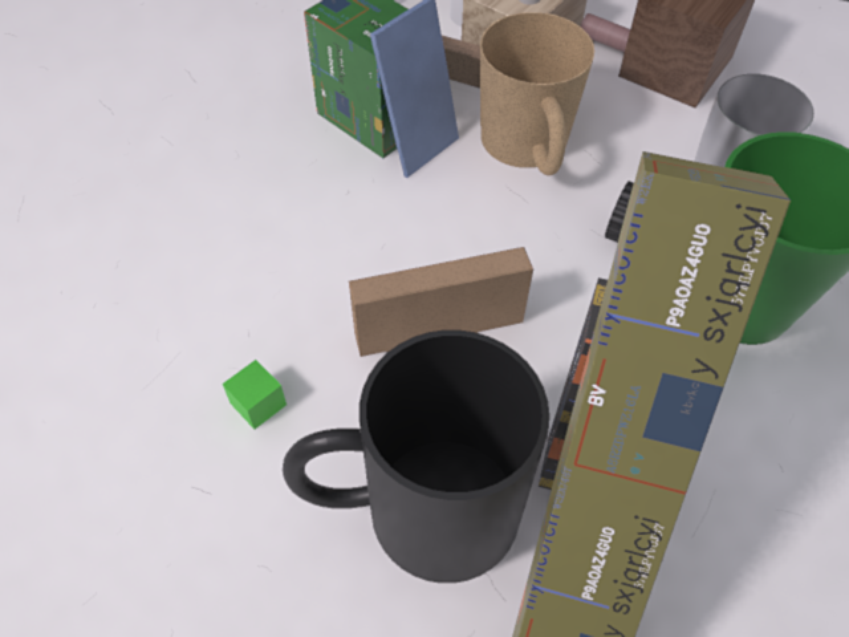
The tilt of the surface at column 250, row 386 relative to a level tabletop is 0°.
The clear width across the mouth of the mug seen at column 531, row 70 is 7 cm.
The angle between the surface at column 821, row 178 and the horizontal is 83°.
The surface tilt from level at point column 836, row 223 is 83°.
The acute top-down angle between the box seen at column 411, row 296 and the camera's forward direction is 75°.
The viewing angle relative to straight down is 34°.
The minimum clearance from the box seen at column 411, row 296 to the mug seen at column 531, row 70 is 8 cm.
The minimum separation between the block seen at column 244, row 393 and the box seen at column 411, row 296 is 5 cm.
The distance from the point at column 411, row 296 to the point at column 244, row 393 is 10 cm.
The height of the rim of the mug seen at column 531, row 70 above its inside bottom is 7 cm.
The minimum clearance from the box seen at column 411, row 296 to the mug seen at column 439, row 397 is 6 cm.
